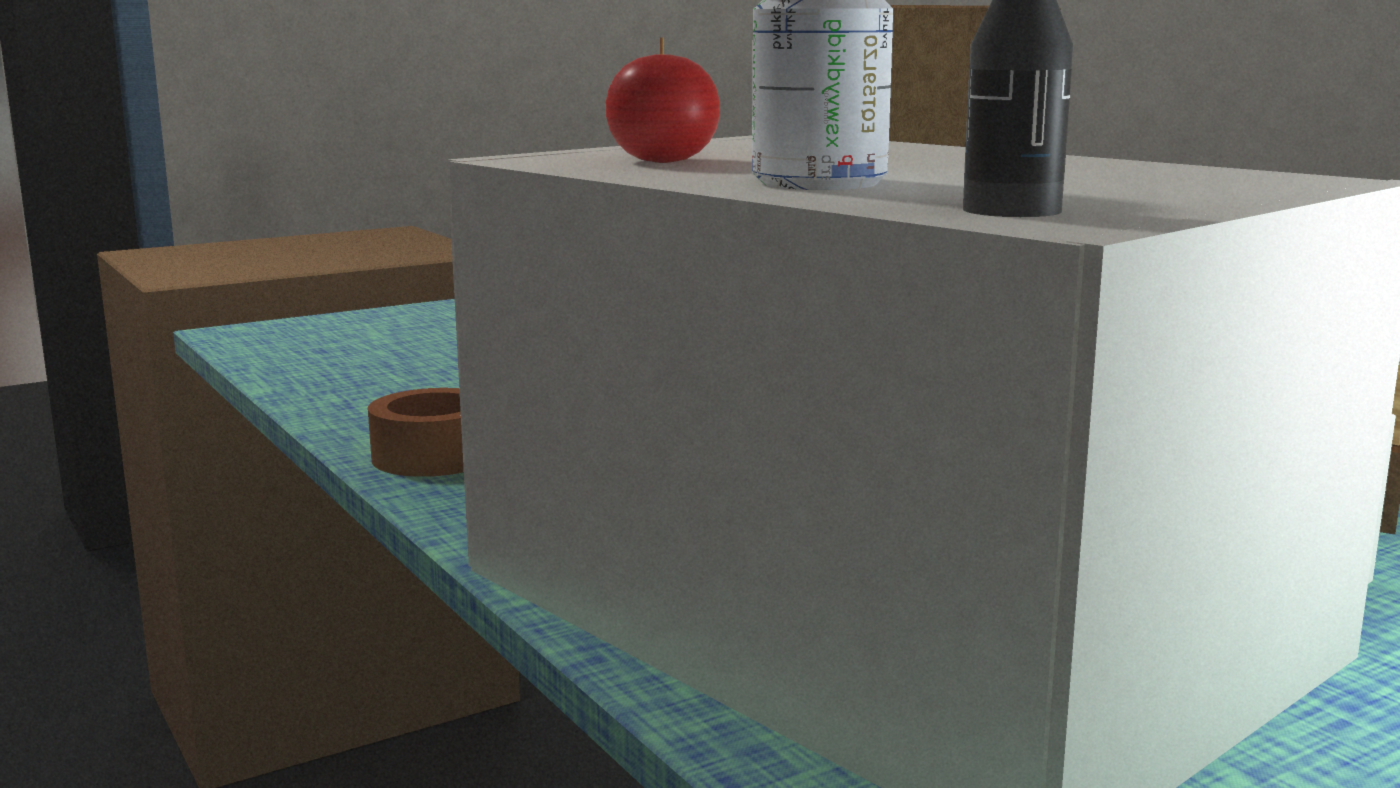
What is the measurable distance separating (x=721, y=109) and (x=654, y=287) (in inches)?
151.42

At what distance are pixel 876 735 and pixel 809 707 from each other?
4.5 centimetres

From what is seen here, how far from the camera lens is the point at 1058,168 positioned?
606 millimetres

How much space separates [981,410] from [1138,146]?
371.2cm

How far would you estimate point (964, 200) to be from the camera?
62.5 cm

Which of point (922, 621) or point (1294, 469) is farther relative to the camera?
point (1294, 469)

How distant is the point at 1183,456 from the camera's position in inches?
23.73

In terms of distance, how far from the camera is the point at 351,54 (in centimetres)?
494.4

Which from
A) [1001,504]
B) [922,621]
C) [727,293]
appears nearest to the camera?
[1001,504]

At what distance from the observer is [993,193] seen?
1.990 feet

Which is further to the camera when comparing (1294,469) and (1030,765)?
(1294,469)

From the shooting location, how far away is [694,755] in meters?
0.697

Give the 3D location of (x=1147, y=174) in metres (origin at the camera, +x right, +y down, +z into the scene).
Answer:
(0.257, -0.126, 0.772)

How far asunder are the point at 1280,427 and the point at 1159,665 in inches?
5.41

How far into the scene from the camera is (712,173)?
0.786 metres

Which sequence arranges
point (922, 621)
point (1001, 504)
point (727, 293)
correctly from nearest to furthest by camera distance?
point (1001, 504) < point (922, 621) < point (727, 293)

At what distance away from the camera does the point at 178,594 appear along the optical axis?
7.070ft

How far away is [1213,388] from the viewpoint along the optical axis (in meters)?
0.609

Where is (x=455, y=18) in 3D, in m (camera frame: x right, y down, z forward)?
(-0.864, -1.326, 4.750)

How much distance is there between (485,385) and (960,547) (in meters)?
0.383

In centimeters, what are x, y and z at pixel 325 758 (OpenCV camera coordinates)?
(-65.7, 63.9, 235.8)

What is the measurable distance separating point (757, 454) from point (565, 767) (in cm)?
176.7
